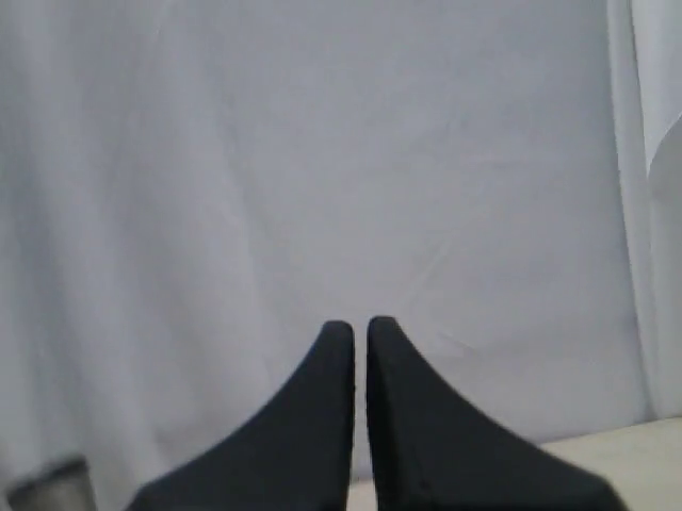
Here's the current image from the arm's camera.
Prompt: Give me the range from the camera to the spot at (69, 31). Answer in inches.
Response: Looks like 26.9 in.

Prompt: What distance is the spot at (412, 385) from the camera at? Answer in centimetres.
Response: Estimated at 8.4 cm.

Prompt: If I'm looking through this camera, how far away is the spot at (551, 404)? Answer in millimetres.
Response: The camera is 710 mm from the spot at (551, 404).

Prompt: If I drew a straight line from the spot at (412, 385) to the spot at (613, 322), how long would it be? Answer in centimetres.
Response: Somewhere around 70.3 cm.

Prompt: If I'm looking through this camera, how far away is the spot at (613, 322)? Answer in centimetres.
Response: Its depth is about 69.0 cm.

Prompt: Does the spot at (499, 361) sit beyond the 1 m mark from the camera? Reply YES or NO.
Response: NO.

